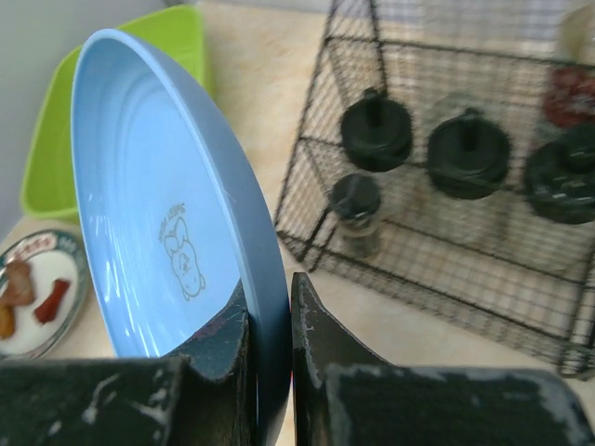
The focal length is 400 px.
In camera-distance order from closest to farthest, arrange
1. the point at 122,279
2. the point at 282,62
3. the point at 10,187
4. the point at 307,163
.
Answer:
1. the point at 122,279
2. the point at 307,163
3. the point at 282,62
4. the point at 10,187

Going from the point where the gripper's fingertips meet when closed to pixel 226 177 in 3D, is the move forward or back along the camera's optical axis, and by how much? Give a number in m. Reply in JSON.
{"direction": "back", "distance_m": 0.047}

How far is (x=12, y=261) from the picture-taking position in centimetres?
57.3

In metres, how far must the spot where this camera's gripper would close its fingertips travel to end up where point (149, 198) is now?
0.098

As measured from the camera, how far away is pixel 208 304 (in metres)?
0.181

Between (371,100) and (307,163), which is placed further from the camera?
(307,163)

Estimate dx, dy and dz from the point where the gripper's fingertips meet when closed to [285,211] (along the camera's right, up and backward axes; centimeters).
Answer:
(-0.8, 3.6, -34.7)

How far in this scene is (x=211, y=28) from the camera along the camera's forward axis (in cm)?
72.1

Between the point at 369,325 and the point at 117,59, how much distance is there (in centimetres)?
32.8

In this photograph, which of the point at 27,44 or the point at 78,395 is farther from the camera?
the point at 27,44

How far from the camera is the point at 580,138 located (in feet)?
0.843

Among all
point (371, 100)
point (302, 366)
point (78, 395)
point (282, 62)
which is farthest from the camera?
point (282, 62)

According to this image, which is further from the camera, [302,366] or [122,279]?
[122,279]

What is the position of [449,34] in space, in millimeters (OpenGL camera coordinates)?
(109, 135, -288)

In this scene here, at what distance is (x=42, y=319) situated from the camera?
1.653ft

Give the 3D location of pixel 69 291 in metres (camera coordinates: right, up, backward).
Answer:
(-0.308, -0.092, -0.532)

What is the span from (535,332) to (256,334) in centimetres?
35.4

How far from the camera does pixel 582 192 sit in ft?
0.850

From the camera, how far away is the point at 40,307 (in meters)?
0.514

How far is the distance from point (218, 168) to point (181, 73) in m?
0.038

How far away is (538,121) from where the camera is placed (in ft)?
1.042

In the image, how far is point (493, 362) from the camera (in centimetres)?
35.7

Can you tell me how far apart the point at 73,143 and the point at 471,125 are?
258mm

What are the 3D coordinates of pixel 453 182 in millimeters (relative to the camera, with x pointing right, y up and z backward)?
(115, 30, -300)

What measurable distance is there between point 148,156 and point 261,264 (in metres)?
0.122

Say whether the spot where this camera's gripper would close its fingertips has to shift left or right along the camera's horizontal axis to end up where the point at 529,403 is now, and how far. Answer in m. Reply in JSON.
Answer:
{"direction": "right", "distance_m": 0.026}
